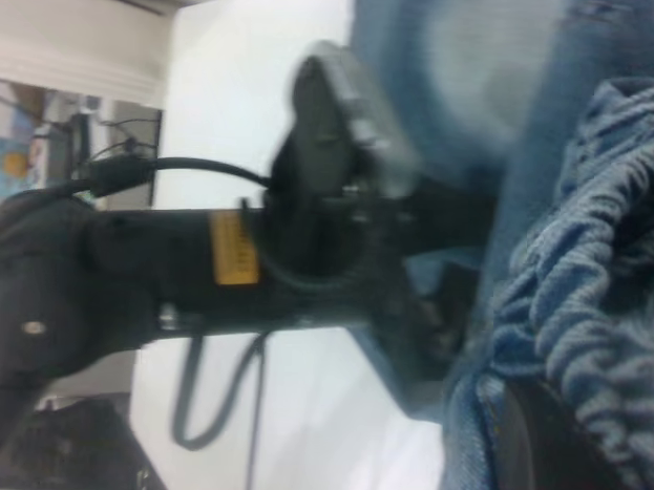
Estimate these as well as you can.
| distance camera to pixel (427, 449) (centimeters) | 42.3 |
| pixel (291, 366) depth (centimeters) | 57.7 |
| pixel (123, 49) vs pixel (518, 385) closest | pixel (518, 385) |
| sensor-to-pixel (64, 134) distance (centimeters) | 204.3 |
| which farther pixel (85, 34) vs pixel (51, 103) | pixel (51, 103) |
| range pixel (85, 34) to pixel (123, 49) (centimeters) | 5.5 |
